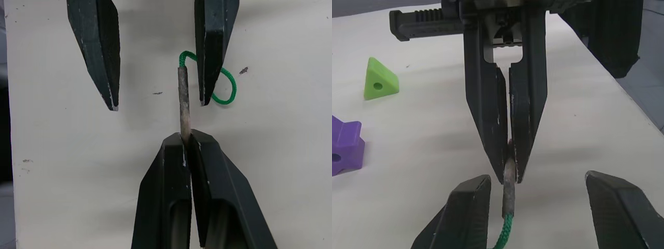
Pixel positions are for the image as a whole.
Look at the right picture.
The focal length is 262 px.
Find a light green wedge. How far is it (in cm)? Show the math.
Pixel: (379, 78)
Edge pixels: (366, 78), (397, 78)
Size in pixels = 397 - 366 = 31 px
Real size: about 3.0 cm
Depth = focal length * real size / size in pixels = 262 * 3.0 / 31 = 25.4 cm
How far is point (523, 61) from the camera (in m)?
0.11
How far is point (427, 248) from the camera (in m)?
0.06
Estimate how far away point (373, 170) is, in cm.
18.0
